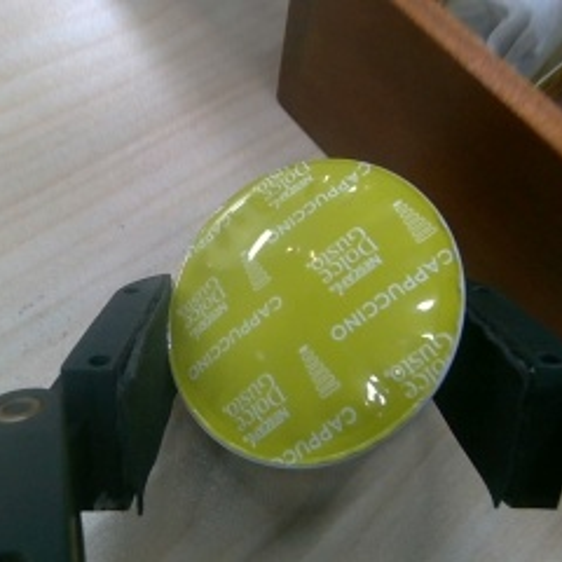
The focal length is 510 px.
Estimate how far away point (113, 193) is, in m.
0.130
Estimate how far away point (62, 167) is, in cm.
13.2
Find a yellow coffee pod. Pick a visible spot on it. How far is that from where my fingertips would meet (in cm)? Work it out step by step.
Where the fingertips would meet: at (296, 314), depth ~ 11.4 cm
Yellow coffee pod: at (317, 300), depth ~ 7.4 cm
Forward = object depth - fingertip depth = 7.4 - 11.4 = -4.0 cm
Right of the fingertips ~ 0.0 cm
Down from the fingertips ~ -0.5 cm
Distance = sqrt(forward**2 + right**2 + down**2) = sqrt((-4.0)**2 + 0.0**2 + (-0.5)**2) = 4.0 cm
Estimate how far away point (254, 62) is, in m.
0.150
